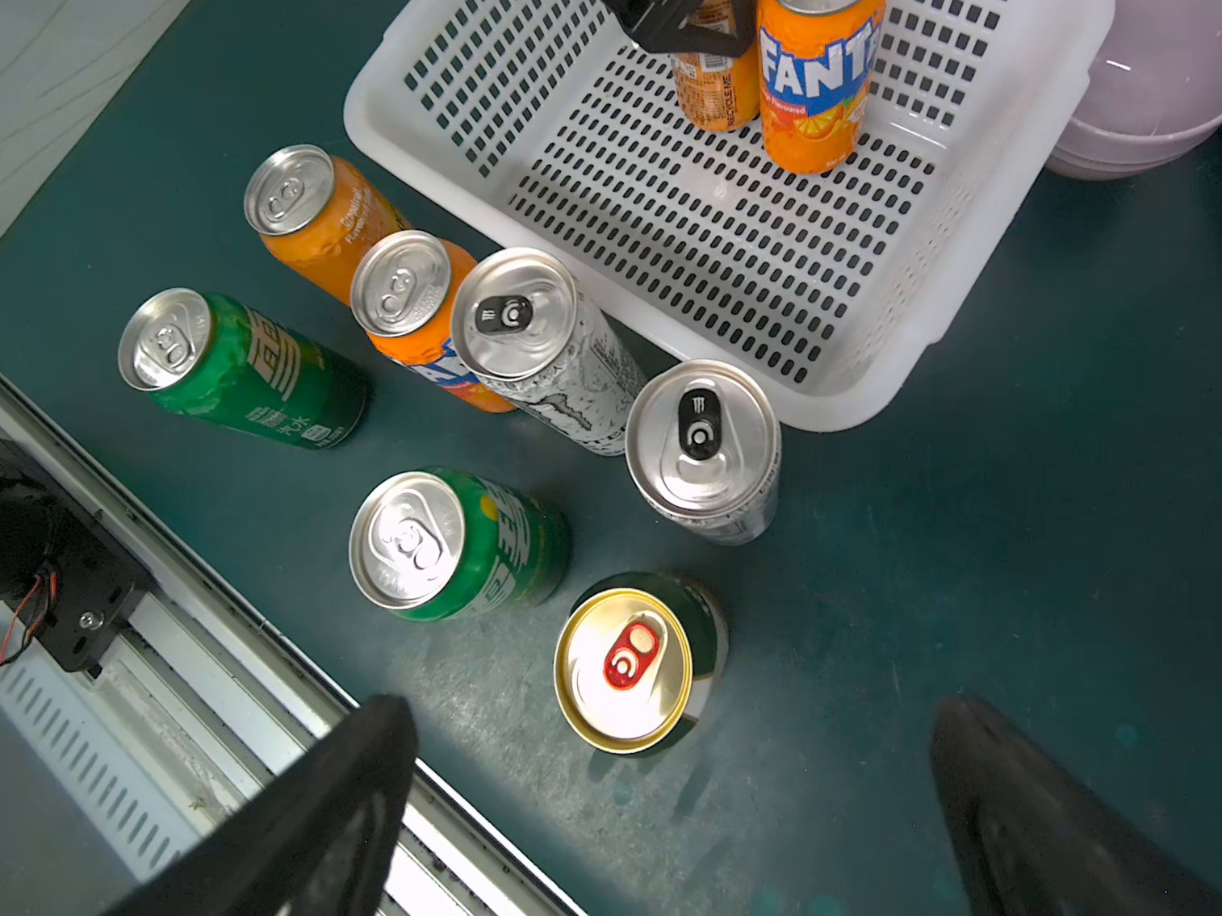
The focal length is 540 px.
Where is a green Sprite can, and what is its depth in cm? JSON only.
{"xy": [218, 362], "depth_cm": 28.7}
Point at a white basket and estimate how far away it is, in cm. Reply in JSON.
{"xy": [804, 278], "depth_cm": 35.8}
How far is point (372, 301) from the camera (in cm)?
27.1
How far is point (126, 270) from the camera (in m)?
0.47
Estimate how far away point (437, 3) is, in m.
0.33
